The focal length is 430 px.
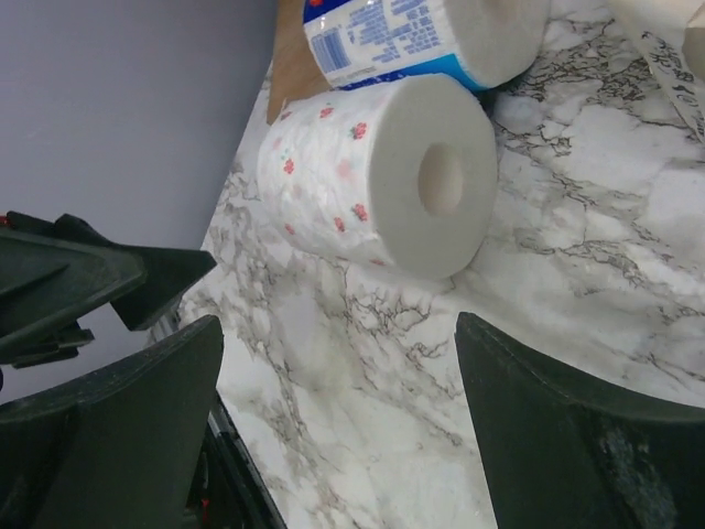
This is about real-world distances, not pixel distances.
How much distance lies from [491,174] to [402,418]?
171mm

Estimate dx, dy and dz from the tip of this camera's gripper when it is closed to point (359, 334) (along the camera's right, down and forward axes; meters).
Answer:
(0.009, 0.033, 0.191)

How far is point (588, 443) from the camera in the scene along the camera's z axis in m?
0.064

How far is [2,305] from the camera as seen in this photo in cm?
19.8

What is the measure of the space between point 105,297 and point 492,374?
0.181 metres

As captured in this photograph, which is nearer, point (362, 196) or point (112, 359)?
point (362, 196)

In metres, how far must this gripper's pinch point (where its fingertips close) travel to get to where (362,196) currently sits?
0.082

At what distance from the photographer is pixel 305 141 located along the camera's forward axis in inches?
9.63

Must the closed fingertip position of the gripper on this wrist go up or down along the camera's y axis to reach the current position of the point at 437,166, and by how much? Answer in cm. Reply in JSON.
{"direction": "up", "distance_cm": 7.5}

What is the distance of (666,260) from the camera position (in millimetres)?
199

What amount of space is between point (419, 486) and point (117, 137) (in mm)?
525

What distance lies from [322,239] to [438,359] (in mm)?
109

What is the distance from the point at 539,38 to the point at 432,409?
0.240 metres

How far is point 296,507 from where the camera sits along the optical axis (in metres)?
0.356

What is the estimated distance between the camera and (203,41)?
1.786 ft

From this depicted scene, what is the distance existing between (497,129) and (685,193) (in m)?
0.116

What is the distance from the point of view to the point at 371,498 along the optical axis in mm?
301

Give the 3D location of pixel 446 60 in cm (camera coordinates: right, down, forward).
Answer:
(4.8, -10.9, 22.7)

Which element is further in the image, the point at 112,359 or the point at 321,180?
the point at 112,359

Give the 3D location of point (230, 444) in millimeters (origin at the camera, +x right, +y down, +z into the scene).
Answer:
(-131, 186, 451)

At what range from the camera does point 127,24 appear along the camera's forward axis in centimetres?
49.6

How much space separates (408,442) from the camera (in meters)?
0.287

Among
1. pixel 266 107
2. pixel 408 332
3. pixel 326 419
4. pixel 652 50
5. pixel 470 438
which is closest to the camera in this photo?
pixel 652 50

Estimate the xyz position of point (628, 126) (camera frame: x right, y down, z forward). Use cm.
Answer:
(14.1, -7.3, 22.2)

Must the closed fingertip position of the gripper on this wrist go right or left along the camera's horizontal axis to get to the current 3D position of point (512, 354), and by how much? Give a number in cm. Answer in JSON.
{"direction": "right", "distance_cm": 4.3}

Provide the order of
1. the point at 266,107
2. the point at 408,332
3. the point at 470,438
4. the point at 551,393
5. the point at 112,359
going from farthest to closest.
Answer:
the point at 112,359 > the point at 266,107 > the point at 408,332 > the point at 470,438 > the point at 551,393

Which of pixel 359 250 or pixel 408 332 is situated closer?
pixel 359 250
